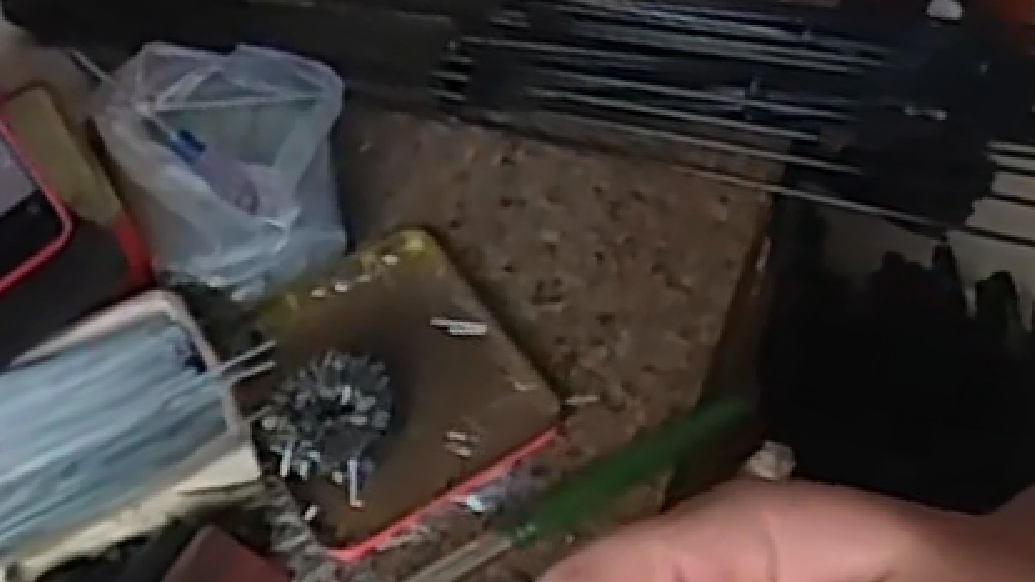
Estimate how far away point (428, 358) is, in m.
0.541
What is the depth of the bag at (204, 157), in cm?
59.1
